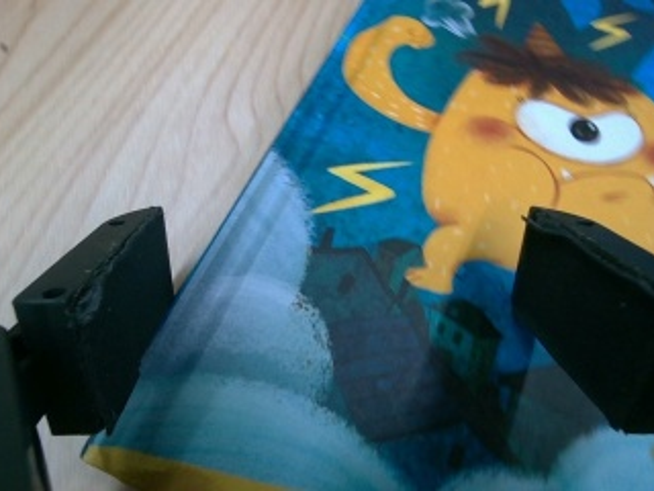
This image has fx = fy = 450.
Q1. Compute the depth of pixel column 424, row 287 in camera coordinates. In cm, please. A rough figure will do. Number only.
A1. 10

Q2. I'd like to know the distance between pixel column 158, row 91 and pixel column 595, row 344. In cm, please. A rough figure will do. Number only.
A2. 12

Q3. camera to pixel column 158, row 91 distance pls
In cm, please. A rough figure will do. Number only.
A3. 12

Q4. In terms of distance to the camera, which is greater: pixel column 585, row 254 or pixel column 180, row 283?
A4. pixel column 180, row 283

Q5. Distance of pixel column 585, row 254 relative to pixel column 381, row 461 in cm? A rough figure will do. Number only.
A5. 5

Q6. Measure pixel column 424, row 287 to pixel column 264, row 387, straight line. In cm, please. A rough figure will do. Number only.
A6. 4

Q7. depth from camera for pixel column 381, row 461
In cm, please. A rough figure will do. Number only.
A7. 8

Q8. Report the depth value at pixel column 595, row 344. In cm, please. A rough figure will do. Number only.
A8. 7

